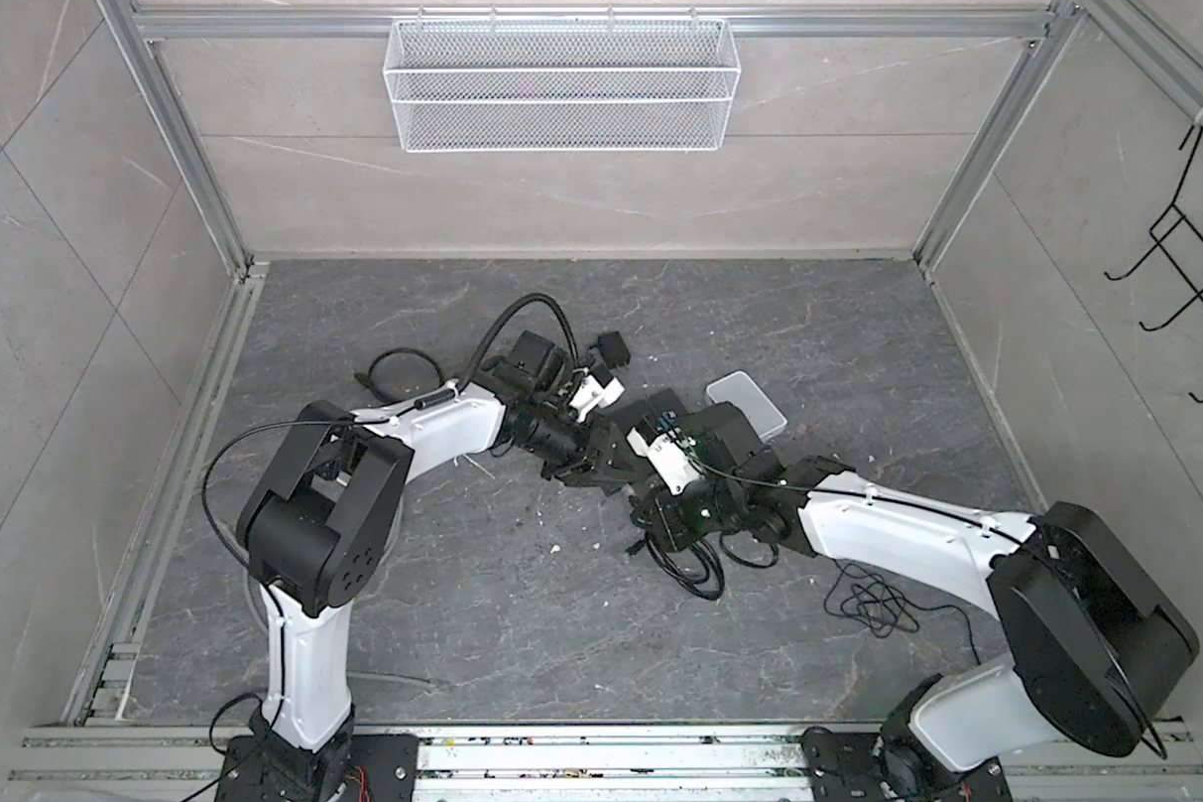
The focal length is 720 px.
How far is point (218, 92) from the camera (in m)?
1.04
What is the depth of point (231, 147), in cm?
110.6
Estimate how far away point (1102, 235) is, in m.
0.93
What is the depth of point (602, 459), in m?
0.82
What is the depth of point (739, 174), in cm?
114.6
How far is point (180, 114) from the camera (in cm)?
103.7
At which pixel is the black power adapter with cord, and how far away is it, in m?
(614, 349), 1.098 m
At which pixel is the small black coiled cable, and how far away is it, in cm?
(366, 378), 106.2 cm
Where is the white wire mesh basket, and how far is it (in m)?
(669, 91), 0.909 m
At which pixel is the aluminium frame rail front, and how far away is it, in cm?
(56, 772), 76.4 cm
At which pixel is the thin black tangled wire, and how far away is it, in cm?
(860, 592), 86.9 cm
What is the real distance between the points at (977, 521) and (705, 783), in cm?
43.5
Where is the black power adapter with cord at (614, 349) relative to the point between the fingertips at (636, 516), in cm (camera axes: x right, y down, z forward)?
-0.8, -19.4, 21.5
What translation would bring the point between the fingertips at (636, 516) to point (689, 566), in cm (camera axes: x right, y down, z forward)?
6.7, 6.4, 0.9
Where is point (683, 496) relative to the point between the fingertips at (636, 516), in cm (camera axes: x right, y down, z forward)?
4.1, -4.8, -9.6
